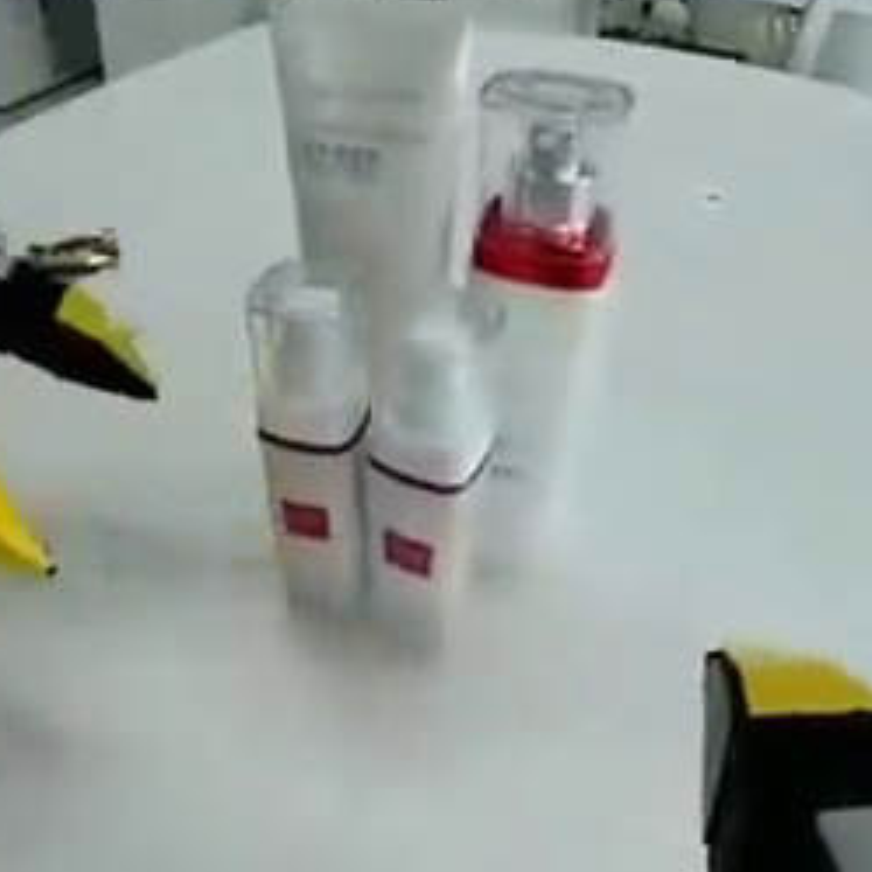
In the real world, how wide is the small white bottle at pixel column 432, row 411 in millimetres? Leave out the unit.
29
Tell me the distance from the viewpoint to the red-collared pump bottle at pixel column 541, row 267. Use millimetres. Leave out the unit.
187
